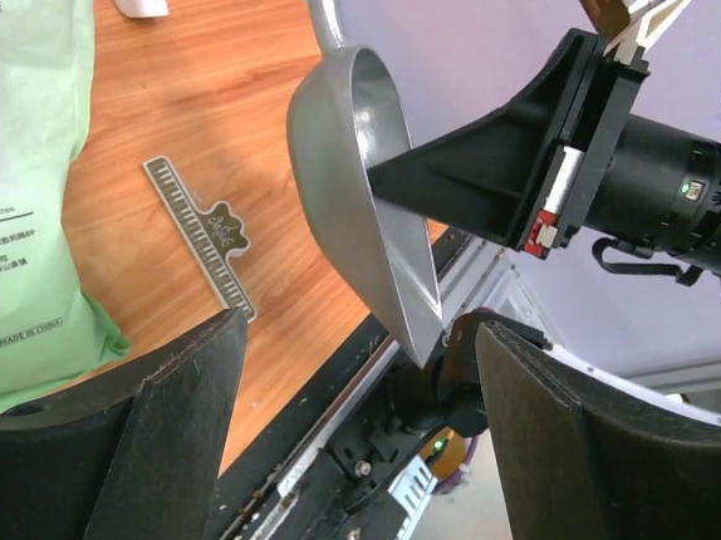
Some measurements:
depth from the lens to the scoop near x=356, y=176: 7 inches
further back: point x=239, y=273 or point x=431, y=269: Point x=239, y=273
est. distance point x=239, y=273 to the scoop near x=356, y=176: 10 inches
